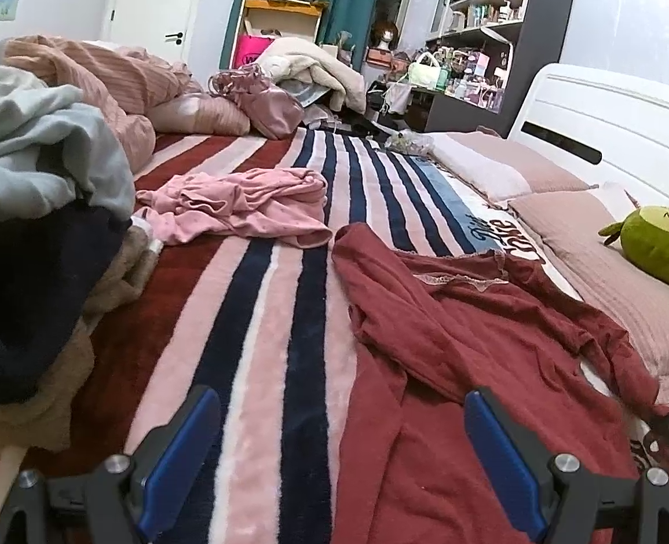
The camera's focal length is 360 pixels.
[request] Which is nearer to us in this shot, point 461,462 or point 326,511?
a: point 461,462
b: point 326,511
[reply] b
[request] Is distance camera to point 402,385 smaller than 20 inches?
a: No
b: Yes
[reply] b
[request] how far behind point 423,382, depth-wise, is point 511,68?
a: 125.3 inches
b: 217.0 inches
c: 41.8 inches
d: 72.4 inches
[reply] c
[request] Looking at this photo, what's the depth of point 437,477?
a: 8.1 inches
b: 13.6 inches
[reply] a
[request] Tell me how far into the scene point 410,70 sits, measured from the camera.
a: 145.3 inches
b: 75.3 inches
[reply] b
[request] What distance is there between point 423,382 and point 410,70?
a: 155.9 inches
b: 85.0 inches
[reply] b
